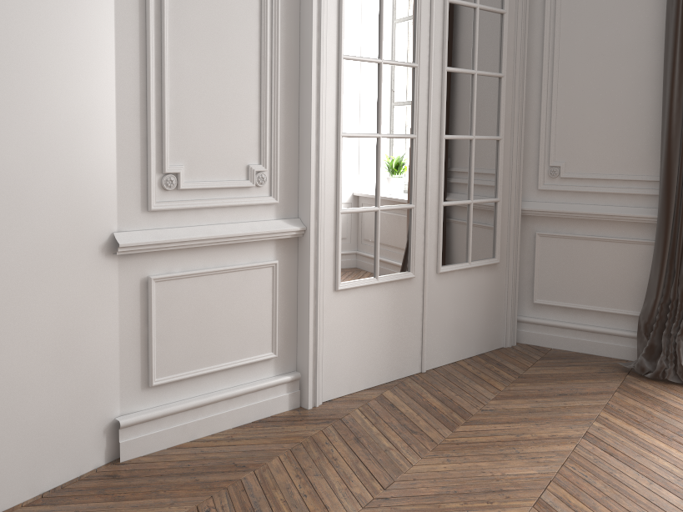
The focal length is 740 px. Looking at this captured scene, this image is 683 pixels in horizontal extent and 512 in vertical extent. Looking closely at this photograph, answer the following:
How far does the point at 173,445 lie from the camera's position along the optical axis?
9.15ft

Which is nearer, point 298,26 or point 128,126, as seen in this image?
point 128,126

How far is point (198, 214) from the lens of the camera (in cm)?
278

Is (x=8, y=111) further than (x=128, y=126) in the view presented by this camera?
No

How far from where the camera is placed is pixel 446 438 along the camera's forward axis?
2.93 metres

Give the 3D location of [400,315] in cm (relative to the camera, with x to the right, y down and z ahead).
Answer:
(28, 28, 358)

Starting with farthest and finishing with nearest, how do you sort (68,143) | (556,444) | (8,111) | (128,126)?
(556,444), (128,126), (68,143), (8,111)

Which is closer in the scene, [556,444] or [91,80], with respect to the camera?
[91,80]

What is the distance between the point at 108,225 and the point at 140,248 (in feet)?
0.44

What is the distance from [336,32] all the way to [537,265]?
1.89 meters

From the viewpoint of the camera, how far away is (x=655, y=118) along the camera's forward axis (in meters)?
3.81

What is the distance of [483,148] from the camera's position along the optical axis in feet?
12.7

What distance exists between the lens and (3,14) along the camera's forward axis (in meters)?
2.10

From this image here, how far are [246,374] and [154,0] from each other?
59.0 inches

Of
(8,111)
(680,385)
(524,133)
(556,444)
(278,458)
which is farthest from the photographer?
(524,133)

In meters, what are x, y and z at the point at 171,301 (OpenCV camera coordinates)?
(-0.63, 0.17, 2.74)

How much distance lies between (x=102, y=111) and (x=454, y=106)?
6.08 ft

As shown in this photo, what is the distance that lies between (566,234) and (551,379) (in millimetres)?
874

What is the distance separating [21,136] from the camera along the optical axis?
2192 mm

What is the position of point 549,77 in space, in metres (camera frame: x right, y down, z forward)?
(1.15, -0.99, 4.05)

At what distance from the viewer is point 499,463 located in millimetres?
2713

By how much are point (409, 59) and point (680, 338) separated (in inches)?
74.9

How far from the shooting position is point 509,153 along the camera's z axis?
4.04 metres
